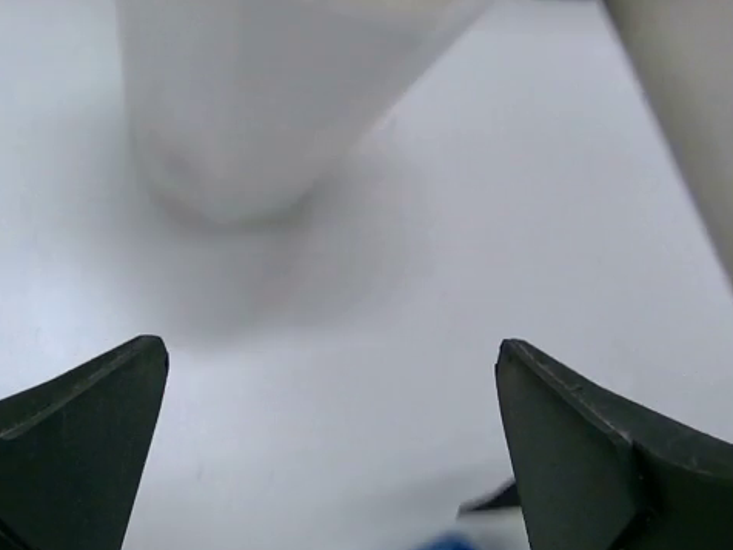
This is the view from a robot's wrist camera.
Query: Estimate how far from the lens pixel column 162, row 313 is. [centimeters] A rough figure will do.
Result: Pixel column 162, row 313 sits about 45 cm away.
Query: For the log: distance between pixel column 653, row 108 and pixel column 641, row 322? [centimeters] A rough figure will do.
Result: Around 35 cm, point to point.
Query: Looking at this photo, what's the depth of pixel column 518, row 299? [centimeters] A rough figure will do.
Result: Somewhere near 60 cm.
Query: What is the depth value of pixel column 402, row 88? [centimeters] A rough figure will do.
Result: 39 cm, roughly.
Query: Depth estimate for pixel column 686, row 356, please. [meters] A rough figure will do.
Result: 0.66 m, roughly.
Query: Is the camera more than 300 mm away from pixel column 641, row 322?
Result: yes
